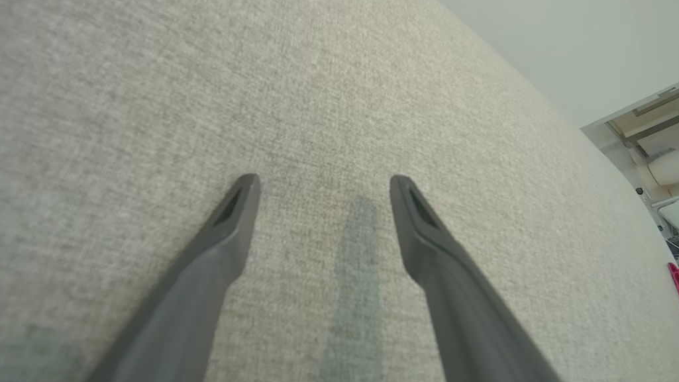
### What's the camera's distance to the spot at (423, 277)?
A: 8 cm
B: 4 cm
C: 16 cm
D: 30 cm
A

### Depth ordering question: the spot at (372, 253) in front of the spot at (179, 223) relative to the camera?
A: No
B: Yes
A

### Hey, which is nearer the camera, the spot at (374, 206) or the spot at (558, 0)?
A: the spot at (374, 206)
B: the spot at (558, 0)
A

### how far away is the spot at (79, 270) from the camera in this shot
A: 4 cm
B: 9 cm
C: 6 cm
C

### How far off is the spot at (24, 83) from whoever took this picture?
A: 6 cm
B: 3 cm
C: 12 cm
A

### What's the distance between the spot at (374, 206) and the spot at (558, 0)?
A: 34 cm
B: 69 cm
B

